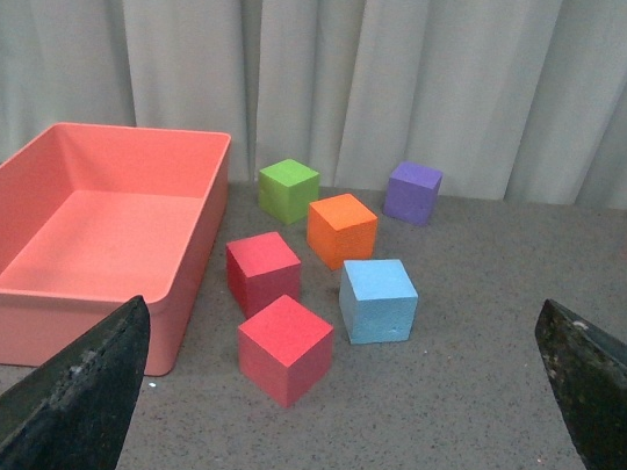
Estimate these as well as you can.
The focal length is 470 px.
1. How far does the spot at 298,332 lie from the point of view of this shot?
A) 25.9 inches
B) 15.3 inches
B)
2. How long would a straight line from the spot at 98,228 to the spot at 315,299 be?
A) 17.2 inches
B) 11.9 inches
B)
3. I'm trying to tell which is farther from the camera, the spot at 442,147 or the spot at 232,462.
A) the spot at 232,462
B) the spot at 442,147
B)
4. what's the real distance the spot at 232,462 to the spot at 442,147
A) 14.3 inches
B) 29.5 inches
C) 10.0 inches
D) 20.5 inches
D)
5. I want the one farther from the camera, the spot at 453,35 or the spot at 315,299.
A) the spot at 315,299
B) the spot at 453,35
B)
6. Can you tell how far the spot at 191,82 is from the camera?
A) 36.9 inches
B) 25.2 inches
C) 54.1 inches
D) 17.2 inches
B)
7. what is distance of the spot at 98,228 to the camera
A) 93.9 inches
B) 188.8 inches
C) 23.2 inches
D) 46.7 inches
C)
